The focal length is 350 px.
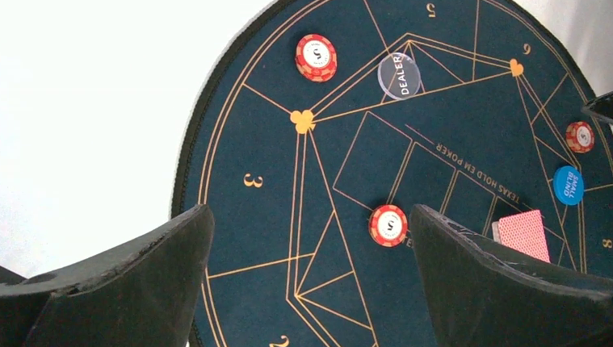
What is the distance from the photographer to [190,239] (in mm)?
125

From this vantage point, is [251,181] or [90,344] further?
[251,181]

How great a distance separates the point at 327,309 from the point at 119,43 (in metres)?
0.288

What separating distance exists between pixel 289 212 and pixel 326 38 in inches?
6.90

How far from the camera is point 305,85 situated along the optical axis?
0.330 metres

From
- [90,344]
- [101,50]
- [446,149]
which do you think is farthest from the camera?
[446,149]

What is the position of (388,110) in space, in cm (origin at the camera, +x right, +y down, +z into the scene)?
(8.6, -6.6, 35.8)

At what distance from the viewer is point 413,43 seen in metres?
0.377

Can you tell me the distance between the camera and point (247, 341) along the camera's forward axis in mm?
290

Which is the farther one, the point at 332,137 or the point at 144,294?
the point at 332,137

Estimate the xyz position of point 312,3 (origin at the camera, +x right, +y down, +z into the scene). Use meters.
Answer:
(0.006, -0.168, 0.341)

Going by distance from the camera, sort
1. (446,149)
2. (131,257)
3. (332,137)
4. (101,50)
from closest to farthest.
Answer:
(131,257)
(101,50)
(332,137)
(446,149)

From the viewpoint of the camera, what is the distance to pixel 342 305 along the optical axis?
32.0 centimetres

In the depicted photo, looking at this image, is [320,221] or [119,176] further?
[320,221]

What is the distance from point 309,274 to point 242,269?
0.199 ft

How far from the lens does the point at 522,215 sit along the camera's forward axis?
38.3 cm

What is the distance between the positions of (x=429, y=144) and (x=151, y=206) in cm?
27.8

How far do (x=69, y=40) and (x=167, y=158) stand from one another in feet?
0.381

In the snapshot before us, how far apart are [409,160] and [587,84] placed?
12.81 inches

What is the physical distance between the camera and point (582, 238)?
43.6 cm

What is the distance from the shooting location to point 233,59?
310mm

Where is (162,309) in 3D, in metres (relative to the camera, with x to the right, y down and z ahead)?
(-0.043, 0.040, 0.103)

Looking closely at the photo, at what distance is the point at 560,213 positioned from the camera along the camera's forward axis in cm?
42.7
